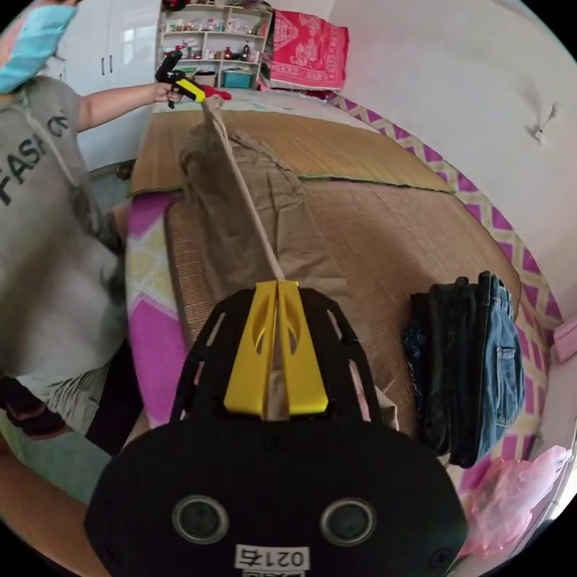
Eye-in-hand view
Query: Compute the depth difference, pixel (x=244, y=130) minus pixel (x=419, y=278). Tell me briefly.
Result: Pixel (x=244, y=130) is 27.2 cm farther back.
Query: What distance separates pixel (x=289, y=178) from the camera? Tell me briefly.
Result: I'd say 71.2 cm.
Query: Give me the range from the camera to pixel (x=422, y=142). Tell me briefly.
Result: Pixel (x=422, y=142) sits about 138.0 cm away.
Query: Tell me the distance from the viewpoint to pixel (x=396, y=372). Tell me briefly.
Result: Close to 44.5 cm.
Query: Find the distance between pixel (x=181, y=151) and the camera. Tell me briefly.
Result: It's roughly 65.6 cm from the lens.
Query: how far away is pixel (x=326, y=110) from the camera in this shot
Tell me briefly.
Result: The depth is 166.3 cm.
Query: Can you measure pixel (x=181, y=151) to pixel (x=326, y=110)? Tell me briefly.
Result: My estimate is 183.3 cm.
